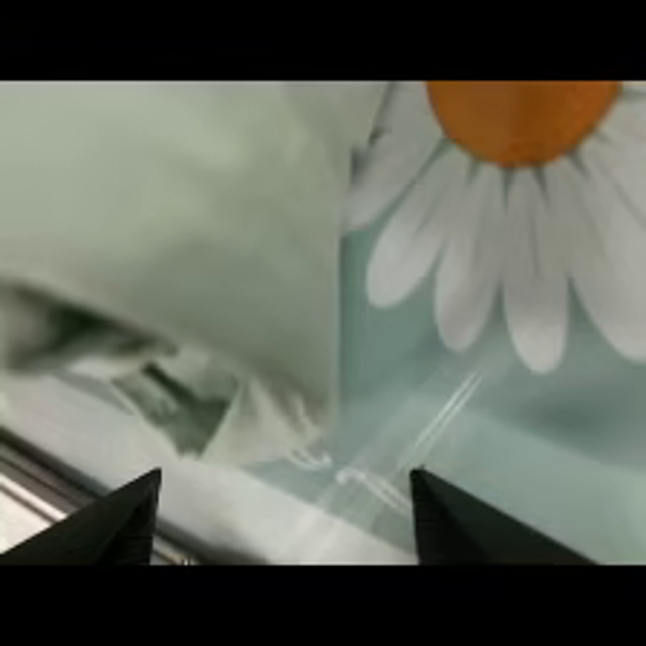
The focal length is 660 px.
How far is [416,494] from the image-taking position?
189 millimetres

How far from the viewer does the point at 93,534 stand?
0.146 metres

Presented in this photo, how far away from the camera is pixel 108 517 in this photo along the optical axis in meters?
0.156

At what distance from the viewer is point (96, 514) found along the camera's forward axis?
0.158m

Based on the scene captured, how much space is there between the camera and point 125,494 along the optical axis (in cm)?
17.4

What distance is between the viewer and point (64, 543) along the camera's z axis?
0.459 ft
